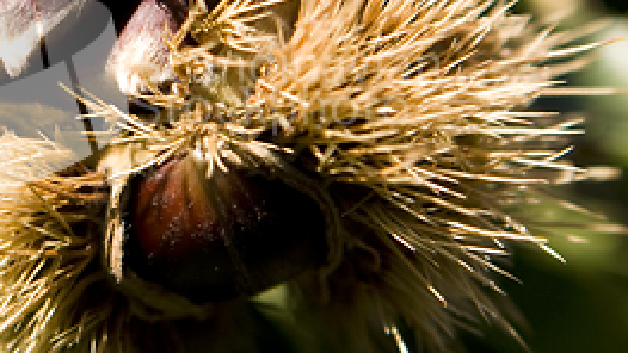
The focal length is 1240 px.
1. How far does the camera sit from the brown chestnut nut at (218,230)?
Approximately 6.1 in.
